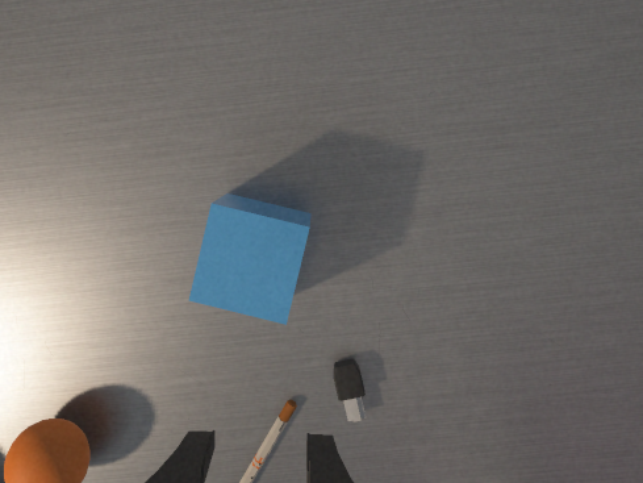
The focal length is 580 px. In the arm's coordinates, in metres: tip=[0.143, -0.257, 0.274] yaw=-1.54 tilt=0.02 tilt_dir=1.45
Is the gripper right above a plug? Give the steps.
Plug: at (350, 388)
Where the gripper would land: (293, 270)
Offset right in the picture ≈ 0.035 m
Offset up in the picture ≈ -0.084 m
Picture right, in the arm's axes = (cos(yaw), sin(yaw)) = (cos(-1.54), sin(-1.54)) = (0.031, -1.000)
Picture up, in the arm's axes = (-sin(yaw), cos(yaw)) = (1.000, 0.031)
Move = offset right × picture right + offset up × picture up = 0.035 × (0.031, -1.000) + (-0.084) × (1.000, 0.031) = (-0.083, -0.038) m
New position = tip + move = (0.143, -0.257) + (-0.083, -0.038) = (0.060, -0.295) m
Distance to move = √((-0.083)² + (-0.038)²) = 0.091 m
Lined up (within 0.02 m)? 0.091 ≥ 0.02, so no
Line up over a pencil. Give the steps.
Pencil: at (261, 457)
Where the gripper would land: (293, 270)
Offset right in the picture ≈ -0.020 m
Offset up in the picture ≈ -0.132 m
Picture right, in the arm's axes = (cos(yaw), sin(yaw)) = (cos(-1.54), sin(-1.54)) = (0.031, -1.000)
Picture up, in the arm's axes = (-sin(yaw), cos(yaw)) = (1.000, 0.031)
Move = offset right × picture right + offset up × picture up = -0.020 × (0.031, -1.000) + (-0.132) × (1.000, 0.031) = (-0.133, 0.016) m
New position = tip + move = (0.143, -0.257) + (-0.133, 0.016) = (0.010, -0.241) m
Distance to move = √((-0.133)² + 0.016²) = 0.134 m
Lined up before the move (within 0.02 m)? 0.134 ≥ 0.02, so no
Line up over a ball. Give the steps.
Ball: at (46, 462)
Where the gripper would land: (293, 270)
Offset right in the picture ≈ -0.142 m
Offset up in the picture ≈ -0.120 m
Picture right, in the arm's axes = (cos(yaw), sin(yaw)) = (cos(-1.54), sin(-1.54)) = (0.031, -1.000)
Picture up, in the arm's axes = (-sin(yaw), cos(yaw)) = (1.000, 0.031)
Move = offset right × picture right + offset up × picture up = -0.142 × (0.031, -1.000) + (-0.120) × (1.000, 0.031) = (-0.124, 0.138) m
New position = tip + move = (0.143, -0.257) + (-0.124, 0.138) = (0.019, -0.119) m
Distance to move = √((-0.124)² + 0.138²) = 0.186 m
Lined up before the move (within 0.02 m)? 0.186 ≥ 0.02, so no
